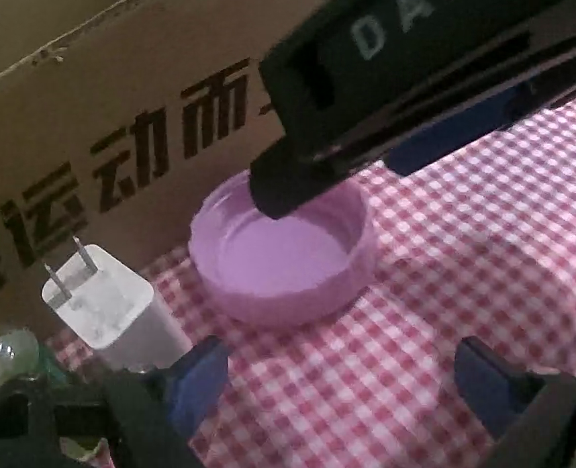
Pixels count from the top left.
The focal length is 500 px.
In camera coordinates, the spot at (327, 239) has a depth of 8 inches.
The real-world distance between the spot at (530, 181) and the spot at (19, 301) is approximately 9 inches.
Between the spot at (8, 33) and the spot at (530, 181), the object deeper in the scene is the spot at (8, 33).
The camera's distance to the spot at (353, 324) comes out to 7 inches.
The image puts the spot at (209, 145) at a depth of 8 inches.
Looking through the camera, the spot at (19, 449) is about 3 inches away.
